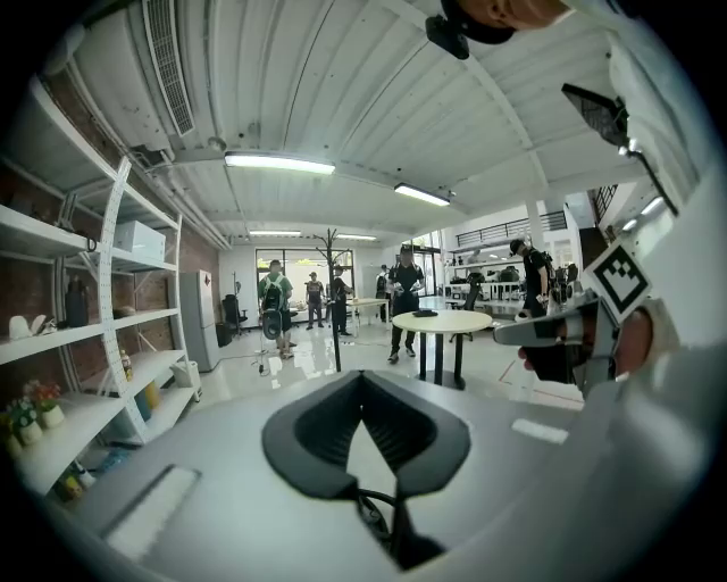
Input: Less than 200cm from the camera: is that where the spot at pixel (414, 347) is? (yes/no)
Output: no
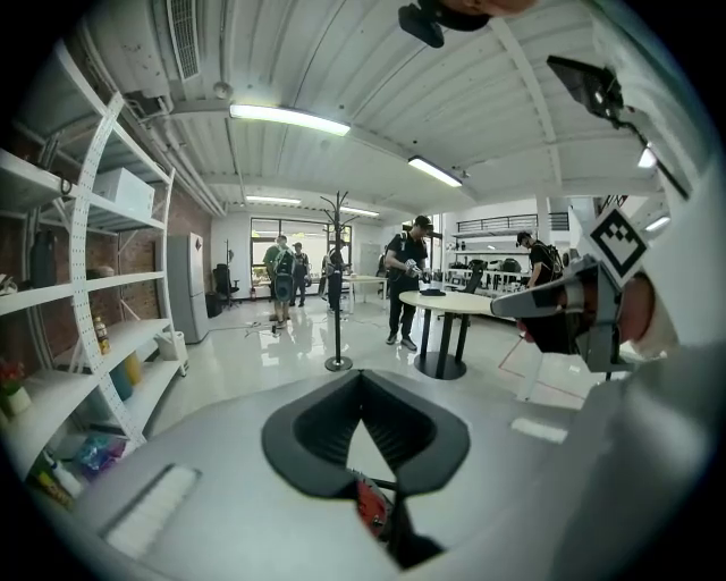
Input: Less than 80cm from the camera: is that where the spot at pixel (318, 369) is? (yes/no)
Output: no
